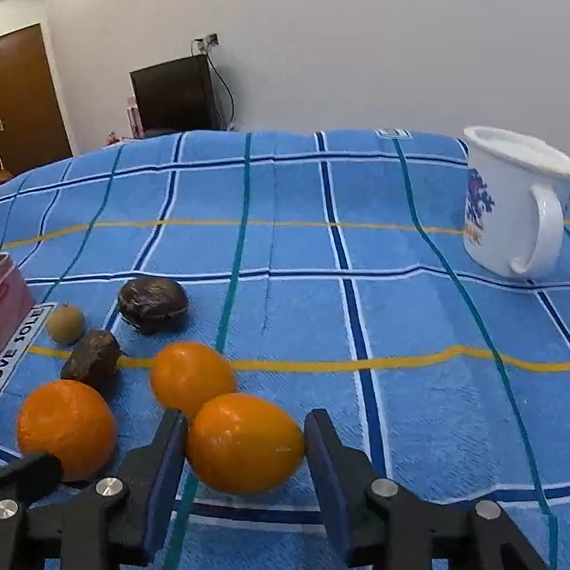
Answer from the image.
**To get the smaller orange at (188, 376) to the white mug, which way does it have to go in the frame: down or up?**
up

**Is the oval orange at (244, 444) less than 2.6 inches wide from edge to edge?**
Yes.

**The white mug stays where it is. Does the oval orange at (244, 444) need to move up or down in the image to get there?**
up

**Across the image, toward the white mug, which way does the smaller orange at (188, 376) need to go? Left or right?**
right

